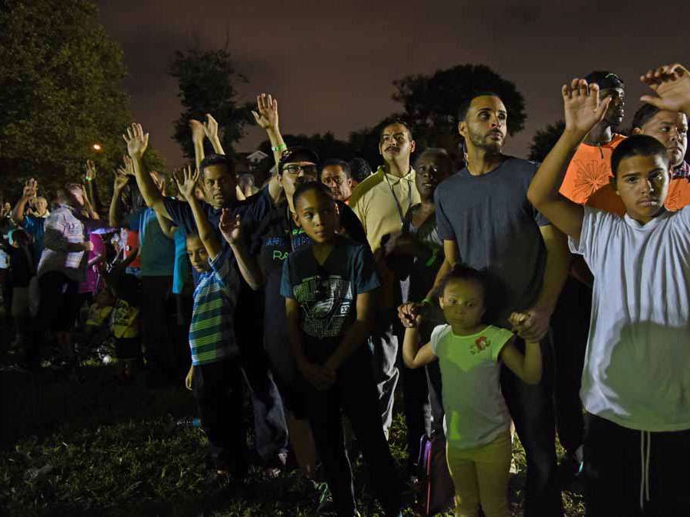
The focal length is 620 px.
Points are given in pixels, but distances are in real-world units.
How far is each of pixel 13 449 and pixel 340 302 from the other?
319cm

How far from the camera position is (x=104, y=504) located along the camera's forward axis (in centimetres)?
392

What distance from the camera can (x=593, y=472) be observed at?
2.44 m

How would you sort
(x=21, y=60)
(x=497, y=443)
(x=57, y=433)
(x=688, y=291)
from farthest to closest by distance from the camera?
(x=21, y=60) → (x=57, y=433) → (x=497, y=443) → (x=688, y=291)

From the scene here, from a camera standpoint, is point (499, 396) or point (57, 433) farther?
point (57, 433)

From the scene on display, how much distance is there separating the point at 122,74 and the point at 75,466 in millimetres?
26306

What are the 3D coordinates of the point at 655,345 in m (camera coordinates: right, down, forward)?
(1.18, 0.33, 2.30)

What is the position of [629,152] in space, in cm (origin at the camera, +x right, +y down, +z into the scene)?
(114, -42, 242)

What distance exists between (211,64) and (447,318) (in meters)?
18.9

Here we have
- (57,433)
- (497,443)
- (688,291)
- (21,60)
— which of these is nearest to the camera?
(688,291)

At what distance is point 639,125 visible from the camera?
333cm

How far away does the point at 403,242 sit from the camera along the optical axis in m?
4.04

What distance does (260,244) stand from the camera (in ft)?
12.9

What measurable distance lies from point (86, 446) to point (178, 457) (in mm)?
880

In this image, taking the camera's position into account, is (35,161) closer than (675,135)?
No

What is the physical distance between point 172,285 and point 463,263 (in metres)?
3.73

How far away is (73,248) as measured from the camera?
24.0ft

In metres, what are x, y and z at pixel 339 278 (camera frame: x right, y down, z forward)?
(-0.03, 0.11, 3.31)

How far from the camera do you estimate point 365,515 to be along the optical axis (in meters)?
3.43

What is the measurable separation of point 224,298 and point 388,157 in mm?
1588

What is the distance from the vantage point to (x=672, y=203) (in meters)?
3.02

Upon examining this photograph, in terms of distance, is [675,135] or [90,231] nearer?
[675,135]

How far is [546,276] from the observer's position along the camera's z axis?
2886mm
